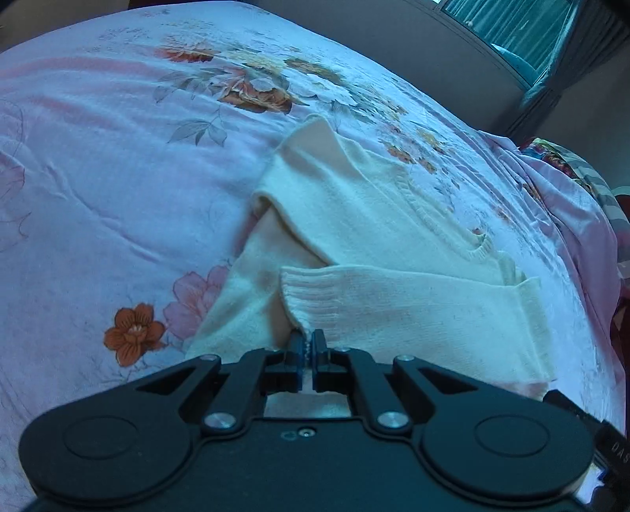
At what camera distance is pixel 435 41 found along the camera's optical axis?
1.20 meters

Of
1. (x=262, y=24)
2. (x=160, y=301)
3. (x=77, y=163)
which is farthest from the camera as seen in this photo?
(x=262, y=24)

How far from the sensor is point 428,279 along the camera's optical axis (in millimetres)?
216

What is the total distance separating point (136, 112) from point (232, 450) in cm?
29.5

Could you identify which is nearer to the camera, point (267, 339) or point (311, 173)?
point (267, 339)

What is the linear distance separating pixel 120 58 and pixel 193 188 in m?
0.29

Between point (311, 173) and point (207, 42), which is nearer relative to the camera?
point (311, 173)

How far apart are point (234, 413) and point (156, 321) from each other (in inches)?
3.74

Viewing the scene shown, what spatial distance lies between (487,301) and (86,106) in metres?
0.45

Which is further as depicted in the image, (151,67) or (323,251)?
(151,67)

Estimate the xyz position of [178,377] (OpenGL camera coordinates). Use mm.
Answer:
(-41, -35, -82)

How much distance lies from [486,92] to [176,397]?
2.00 metres

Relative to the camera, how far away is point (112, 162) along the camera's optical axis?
0.18 m

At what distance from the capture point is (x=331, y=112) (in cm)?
35.8

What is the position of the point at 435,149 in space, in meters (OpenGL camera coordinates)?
(0.242, 0.222, -0.487)

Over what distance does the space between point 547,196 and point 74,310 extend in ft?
3.39

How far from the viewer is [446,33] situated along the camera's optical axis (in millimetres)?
1144

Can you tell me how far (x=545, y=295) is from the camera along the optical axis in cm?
37.7

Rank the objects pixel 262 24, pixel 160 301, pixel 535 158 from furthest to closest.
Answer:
pixel 535 158, pixel 262 24, pixel 160 301

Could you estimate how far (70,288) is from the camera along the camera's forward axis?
0.12 metres

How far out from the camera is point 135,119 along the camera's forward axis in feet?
0.70

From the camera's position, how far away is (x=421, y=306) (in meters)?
0.20

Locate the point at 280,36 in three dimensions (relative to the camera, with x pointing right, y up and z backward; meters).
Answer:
(-0.074, 0.615, -0.603)
